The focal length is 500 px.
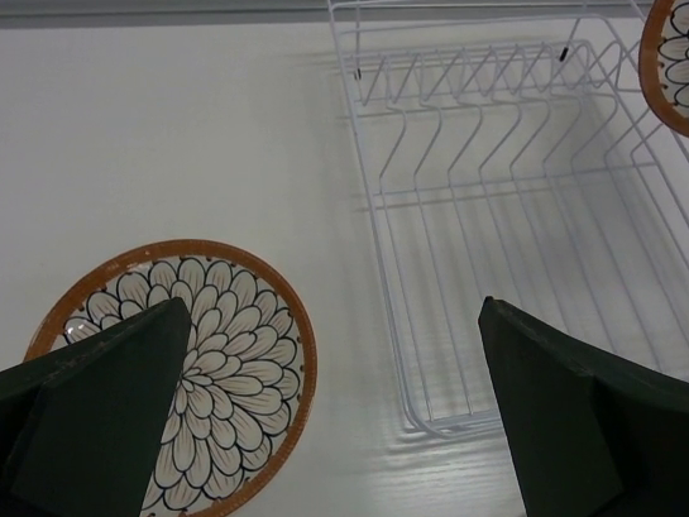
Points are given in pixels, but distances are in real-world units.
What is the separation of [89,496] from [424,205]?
391 mm

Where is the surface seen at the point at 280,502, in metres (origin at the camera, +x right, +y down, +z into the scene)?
(-0.044, 0.167, 0.340)

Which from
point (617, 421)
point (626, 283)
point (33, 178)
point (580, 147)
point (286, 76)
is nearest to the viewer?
point (617, 421)

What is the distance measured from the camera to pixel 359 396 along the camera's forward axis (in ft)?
1.229

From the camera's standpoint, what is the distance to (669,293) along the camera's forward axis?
1.371ft

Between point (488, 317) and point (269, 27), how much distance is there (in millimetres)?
523

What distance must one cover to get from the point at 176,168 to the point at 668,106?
413 mm

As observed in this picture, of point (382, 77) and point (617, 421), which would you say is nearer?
point (617, 421)

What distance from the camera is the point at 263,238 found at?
0.435m

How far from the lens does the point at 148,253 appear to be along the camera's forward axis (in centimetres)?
39.3

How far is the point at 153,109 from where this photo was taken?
50.2 cm

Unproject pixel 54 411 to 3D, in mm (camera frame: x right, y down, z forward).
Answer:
(-49, 26, 84)

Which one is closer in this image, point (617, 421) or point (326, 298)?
point (617, 421)

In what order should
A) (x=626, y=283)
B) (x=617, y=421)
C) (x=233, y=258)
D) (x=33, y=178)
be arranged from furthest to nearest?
(x=33, y=178)
(x=626, y=283)
(x=233, y=258)
(x=617, y=421)

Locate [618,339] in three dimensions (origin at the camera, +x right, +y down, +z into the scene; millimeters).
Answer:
(224, 66, 398)

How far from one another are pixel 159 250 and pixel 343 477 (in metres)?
0.220

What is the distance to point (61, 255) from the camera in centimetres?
42.3

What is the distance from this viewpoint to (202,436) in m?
0.353

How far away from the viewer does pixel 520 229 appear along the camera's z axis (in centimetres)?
44.4

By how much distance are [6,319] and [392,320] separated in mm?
307

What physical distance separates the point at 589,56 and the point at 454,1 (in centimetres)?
17.2

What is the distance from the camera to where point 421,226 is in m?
0.444
